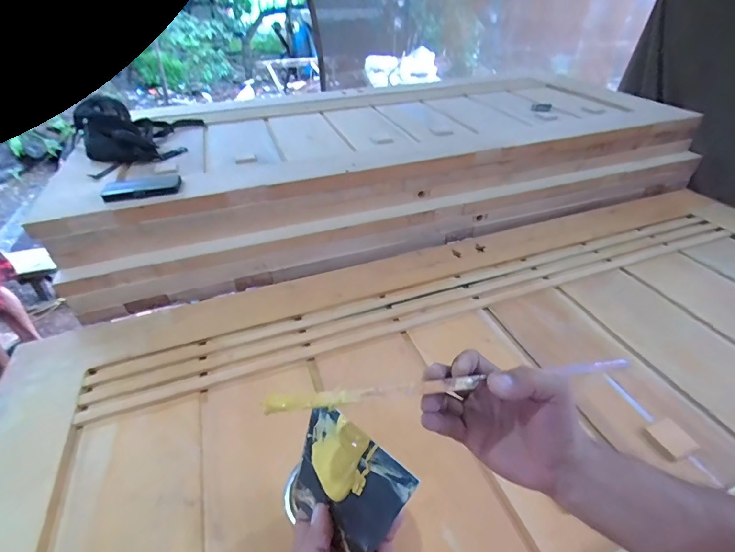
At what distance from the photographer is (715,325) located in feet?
2.803

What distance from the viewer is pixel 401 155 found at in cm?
115.4

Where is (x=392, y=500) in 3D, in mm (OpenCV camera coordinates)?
(19, 171, 283)

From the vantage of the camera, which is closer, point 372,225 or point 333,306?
point 333,306

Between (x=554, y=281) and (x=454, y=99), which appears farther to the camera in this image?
(x=454, y=99)

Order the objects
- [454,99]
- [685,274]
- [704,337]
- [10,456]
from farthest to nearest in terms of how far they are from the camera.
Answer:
[454,99]
[685,274]
[704,337]
[10,456]

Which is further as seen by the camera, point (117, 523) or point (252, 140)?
point (252, 140)

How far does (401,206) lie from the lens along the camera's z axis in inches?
44.28

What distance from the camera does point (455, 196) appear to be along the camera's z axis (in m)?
1.174

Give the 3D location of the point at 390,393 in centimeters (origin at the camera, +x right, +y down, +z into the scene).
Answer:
(4.5, 22.9, 72.8)

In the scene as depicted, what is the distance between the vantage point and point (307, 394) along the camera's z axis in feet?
2.383

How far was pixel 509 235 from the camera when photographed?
1.151m

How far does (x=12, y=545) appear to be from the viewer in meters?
0.546

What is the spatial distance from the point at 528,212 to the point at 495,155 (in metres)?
0.265

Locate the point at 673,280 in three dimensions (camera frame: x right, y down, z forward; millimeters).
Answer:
(807, 11, 984)

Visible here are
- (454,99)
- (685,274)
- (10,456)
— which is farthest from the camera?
(454,99)

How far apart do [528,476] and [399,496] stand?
0.125 m

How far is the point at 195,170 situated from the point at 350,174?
0.436 meters

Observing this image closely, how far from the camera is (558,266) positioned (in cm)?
103.7

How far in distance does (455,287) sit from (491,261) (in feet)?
0.540

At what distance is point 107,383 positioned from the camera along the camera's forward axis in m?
0.765

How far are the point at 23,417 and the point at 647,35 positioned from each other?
8.838 feet

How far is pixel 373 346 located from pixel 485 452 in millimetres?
499
